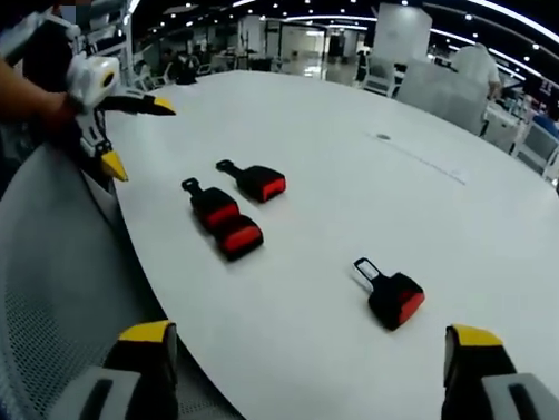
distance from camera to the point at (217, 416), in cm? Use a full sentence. The z-distance from the camera to the point at (217, 416) is 13.9 cm.
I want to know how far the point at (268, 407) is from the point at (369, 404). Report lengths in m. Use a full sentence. The actual distance between the point at (268, 407) and the point at (369, 404) is close to 0.087 m.
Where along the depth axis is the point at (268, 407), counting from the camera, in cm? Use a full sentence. The distance from the camera to the point at (268, 407) is 14.7 cm.
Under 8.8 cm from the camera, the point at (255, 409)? no
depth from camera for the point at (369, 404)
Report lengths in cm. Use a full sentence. Seen from the camera, the point at (369, 404) lies at a depth of 14.1 cm.
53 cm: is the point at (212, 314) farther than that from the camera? no
